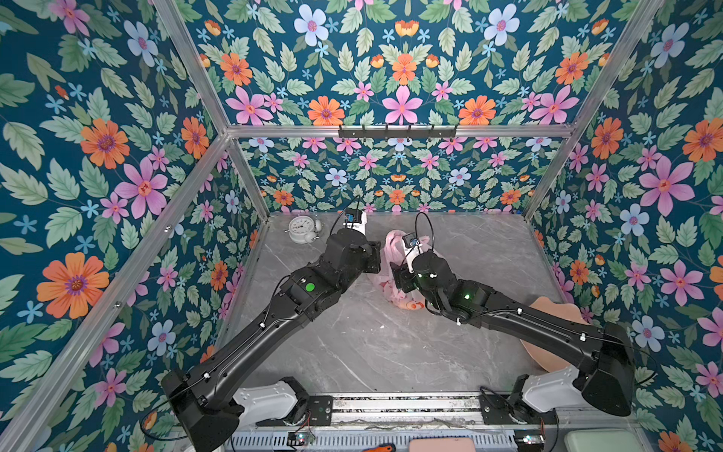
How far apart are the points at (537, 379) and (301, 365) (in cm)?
63.9
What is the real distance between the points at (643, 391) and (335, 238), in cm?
90.5
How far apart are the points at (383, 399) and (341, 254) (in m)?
0.535
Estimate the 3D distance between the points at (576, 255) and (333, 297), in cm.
90.6
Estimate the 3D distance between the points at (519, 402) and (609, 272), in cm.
50.3
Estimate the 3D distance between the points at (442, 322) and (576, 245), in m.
0.553
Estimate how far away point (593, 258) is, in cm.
90.4
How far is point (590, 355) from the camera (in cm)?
42.0
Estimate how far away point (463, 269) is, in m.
1.066
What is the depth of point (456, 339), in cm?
88.0
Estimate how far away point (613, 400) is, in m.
0.427
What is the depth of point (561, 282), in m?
1.057
